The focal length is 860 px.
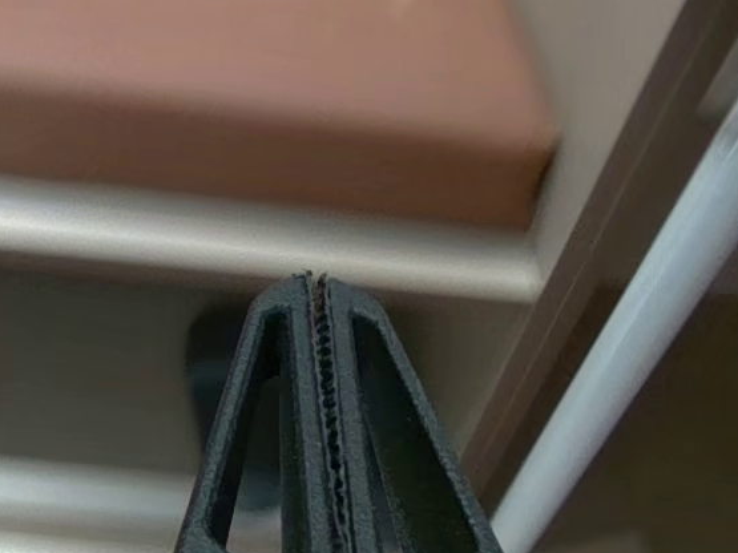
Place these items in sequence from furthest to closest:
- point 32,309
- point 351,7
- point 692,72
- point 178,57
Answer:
1. point 32,309
2. point 351,7
3. point 178,57
4. point 692,72

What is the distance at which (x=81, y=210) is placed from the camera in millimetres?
569

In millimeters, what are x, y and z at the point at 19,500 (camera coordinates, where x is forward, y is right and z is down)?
(769, -336, 217)

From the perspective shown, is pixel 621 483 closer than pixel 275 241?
No

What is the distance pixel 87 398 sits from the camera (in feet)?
2.829

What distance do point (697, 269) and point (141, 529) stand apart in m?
0.554

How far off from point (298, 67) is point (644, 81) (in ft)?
0.707

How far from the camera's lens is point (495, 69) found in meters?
0.635

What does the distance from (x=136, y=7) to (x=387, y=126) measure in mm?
201

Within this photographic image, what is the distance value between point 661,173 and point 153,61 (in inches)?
12.67

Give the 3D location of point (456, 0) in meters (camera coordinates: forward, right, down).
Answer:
(0.702, 0.065, -0.213)

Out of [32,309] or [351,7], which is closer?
[351,7]

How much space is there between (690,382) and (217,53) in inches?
32.10

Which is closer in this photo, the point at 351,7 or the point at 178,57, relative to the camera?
the point at 178,57

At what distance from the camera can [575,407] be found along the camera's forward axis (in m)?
0.588

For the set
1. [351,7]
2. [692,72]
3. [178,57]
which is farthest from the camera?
[351,7]

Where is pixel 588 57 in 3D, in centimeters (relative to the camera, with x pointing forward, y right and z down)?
(57.8, 13.5, -13.6)

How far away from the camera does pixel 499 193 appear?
0.617 m

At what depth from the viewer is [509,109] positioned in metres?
0.603

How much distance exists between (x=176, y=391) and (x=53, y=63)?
447 millimetres

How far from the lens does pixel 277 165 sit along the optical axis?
585mm

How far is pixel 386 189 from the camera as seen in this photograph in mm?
604

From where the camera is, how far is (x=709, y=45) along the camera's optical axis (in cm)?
49.0
